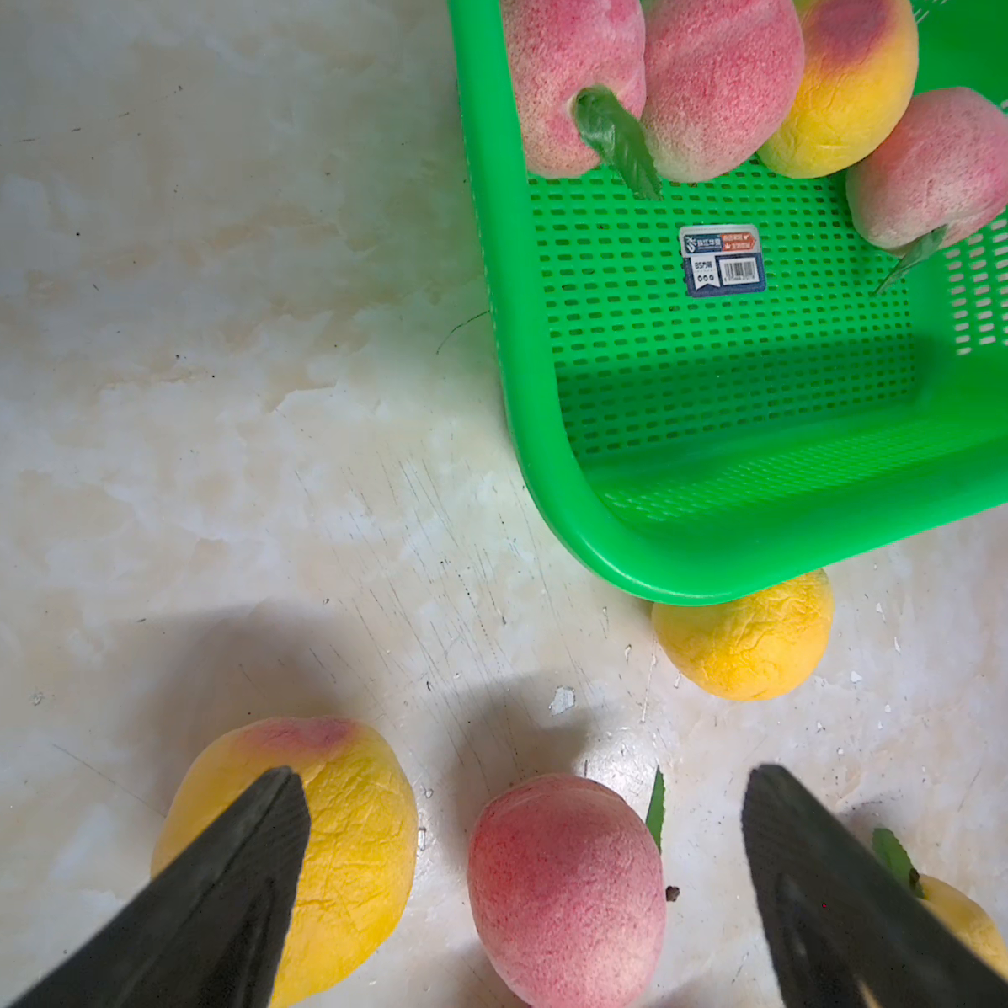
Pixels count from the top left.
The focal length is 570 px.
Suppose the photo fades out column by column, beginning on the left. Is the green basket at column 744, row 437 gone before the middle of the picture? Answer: no
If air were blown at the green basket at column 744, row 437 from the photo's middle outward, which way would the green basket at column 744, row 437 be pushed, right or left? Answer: right
